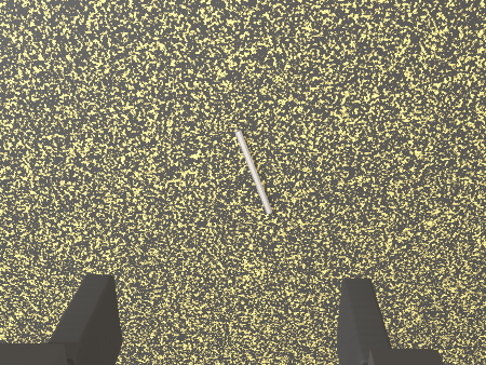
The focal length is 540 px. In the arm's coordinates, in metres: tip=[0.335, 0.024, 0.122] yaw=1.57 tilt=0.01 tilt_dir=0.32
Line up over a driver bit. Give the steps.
Driver bit: at (253, 172)
Where the gripper would land: (246, 139)
Offset right in the image: about 0.004 m
Offset up in the image: about -0.018 m
Image right, in the arm's axes = (cos(yaw), sin(yaw)) = (cos(1.57), sin(1.57)) = (0.001, 1.000)
Image up, in the arm's axes = (-sin(yaw), cos(yaw)) = (-1.000, 0.001)
Move = offset right * image right + offset up * image up = 0.004 * (0.001, 1.000) + (-0.018) * (-1.000, 0.001) = (0.018, 0.004) m
Target = tip + move = (0.335, 0.024) + (0.018, 0.004) = (0.353, 0.028) m
Length of the move = sqrt(0.018^2 + 0.004^2) = 0.018 m
Lined up before moving (within 0.02 m)? 0.018 < 0.02, so yes
